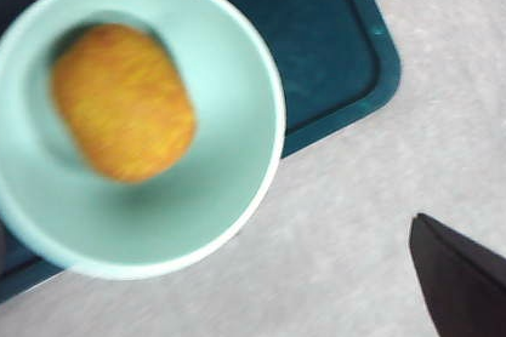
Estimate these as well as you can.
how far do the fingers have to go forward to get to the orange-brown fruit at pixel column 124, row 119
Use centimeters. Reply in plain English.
Along the gripper's pointing direction, the orange-brown fruit at pixel column 124, row 119 lies ahead of the fingertips by 10.5 centimetres.
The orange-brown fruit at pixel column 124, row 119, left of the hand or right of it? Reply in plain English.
The lateral correction needed for the orange-brown fruit at pixel column 124, row 119 is to the left.
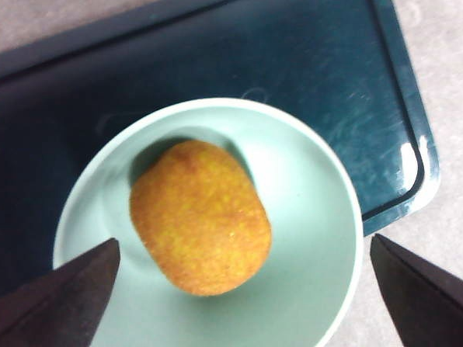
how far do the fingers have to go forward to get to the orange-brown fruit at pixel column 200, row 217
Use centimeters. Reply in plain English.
Along the gripper's pointing direction, the orange-brown fruit at pixel column 200, row 217 lies ahead of the fingertips by 2.1 centimetres.
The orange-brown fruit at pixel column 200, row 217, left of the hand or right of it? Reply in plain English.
The lateral correction needed for the orange-brown fruit at pixel column 200, row 217 is to the left.
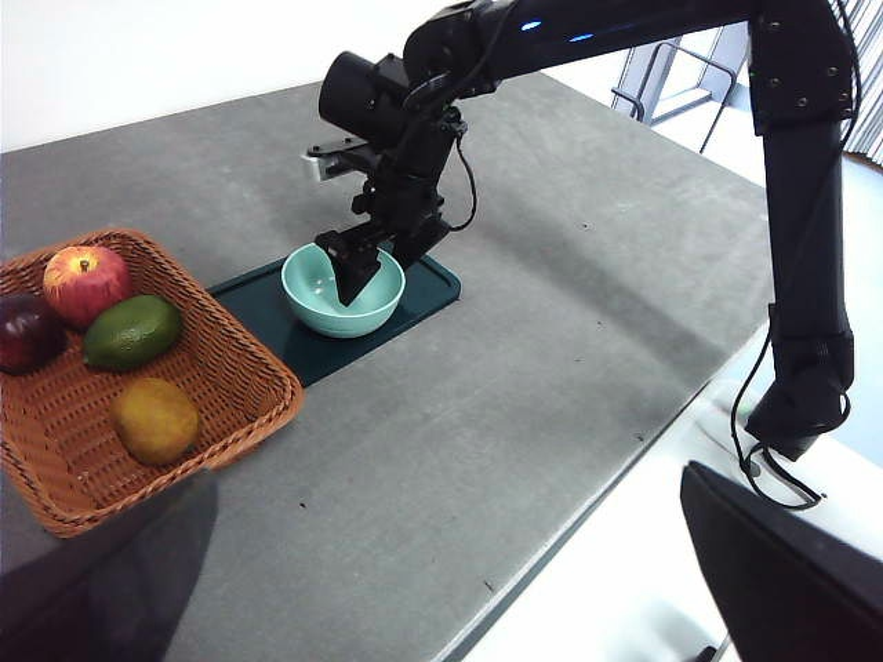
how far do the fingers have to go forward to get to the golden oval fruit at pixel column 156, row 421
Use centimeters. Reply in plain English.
Along the gripper's pointing direction, the golden oval fruit at pixel column 156, row 421 lies ahead of the fingertips by 31.5 centimetres.
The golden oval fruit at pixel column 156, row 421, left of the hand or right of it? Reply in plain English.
The lateral correction needed for the golden oval fruit at pixel column 156, row 421 is to the left.
